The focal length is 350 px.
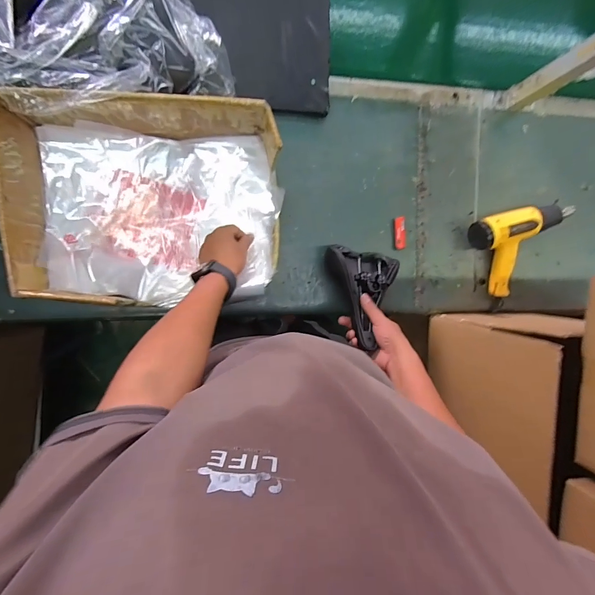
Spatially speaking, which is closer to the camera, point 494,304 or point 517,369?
point 517,369

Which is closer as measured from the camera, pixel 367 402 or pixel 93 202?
pixel 367 402

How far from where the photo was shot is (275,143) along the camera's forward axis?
0.566 meters

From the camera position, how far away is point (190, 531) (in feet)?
0.583

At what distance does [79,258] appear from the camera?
618 mm

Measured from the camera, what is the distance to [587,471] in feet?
1.772

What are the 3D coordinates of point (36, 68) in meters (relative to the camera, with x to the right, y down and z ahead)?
(-0.357, -0.314, 0.478)

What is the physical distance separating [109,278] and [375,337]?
1.629 ft

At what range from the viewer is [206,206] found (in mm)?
683

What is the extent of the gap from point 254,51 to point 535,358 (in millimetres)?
781

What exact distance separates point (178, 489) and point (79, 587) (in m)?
0.057

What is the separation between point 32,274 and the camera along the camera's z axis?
539 millimetres

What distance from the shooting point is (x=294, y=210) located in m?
0.800

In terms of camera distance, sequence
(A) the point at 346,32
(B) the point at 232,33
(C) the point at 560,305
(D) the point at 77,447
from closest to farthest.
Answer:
(D) the point at 77,447 → (B) the point at 232,33 → (C) the point at 560,305 → (A) the point at 346,32

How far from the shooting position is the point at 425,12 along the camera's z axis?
108.7 cm

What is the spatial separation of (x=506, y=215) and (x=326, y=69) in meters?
0.523

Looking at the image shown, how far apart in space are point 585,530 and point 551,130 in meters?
0.833

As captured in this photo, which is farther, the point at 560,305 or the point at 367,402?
the point at 560,305

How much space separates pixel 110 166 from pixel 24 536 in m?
0.616

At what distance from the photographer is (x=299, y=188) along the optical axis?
796mm

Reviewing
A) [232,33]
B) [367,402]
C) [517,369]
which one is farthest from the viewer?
[232,33]

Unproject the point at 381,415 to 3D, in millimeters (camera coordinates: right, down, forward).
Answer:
(76, 107, 316)

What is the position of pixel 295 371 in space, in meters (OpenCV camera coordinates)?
(-0.002, 0.078, 0.369)
